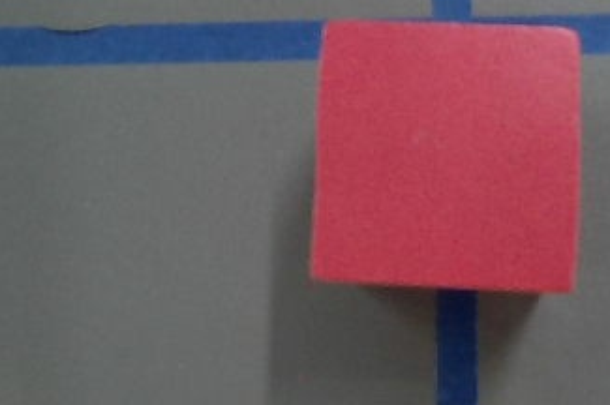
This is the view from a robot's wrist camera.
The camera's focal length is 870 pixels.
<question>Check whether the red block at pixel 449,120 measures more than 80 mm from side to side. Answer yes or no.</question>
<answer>No.</answer>
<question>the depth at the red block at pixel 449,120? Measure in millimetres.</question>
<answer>166 mm.</answer>
